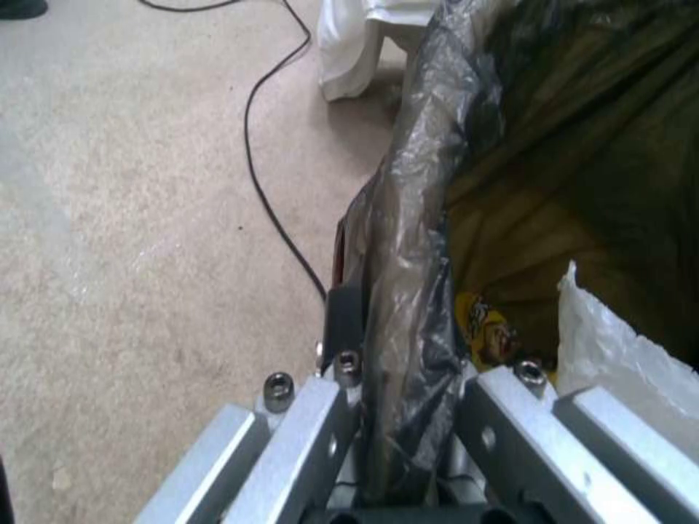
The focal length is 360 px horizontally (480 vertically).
the point at 68,454 distance from lens	0.354 meters
the point at 124,287 depth estimate	0.456 meters
closer to camera (the point at 335,156 vs the point at 22,362)	the point at 22,362
estimated 3D distance, the point at 124,287 to the point at 22,362	0.115 meters
